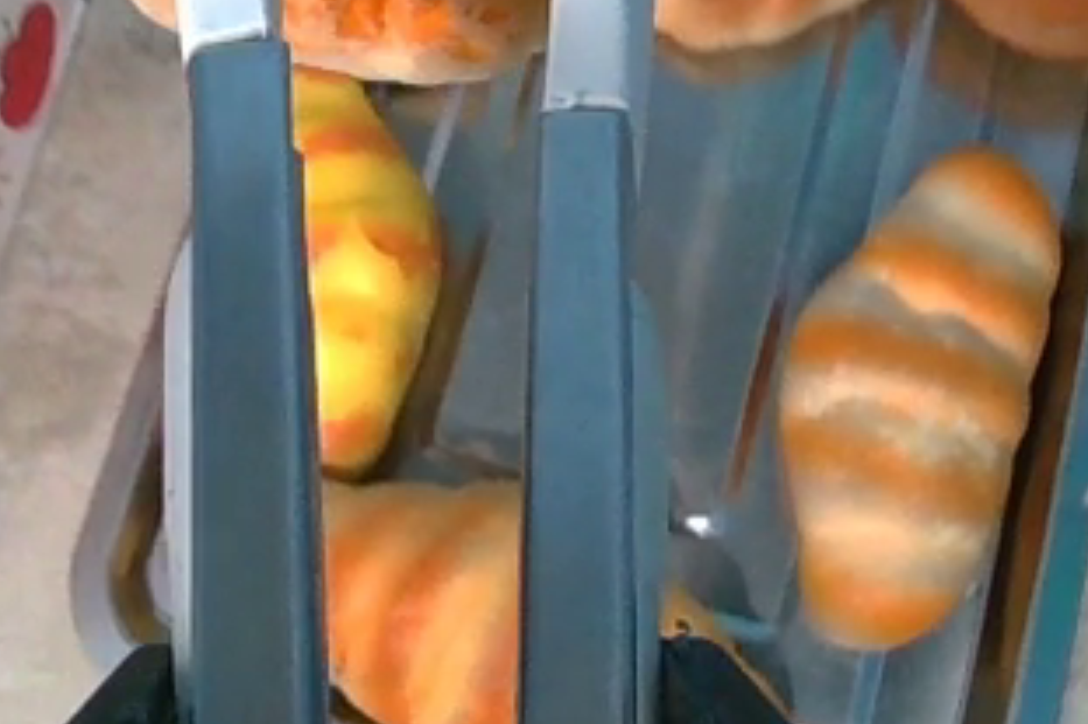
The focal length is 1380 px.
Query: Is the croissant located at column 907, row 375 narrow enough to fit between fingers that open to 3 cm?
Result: No.
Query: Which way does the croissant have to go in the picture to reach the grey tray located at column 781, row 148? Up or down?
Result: up
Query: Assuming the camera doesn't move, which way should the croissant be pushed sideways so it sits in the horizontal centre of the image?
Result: left
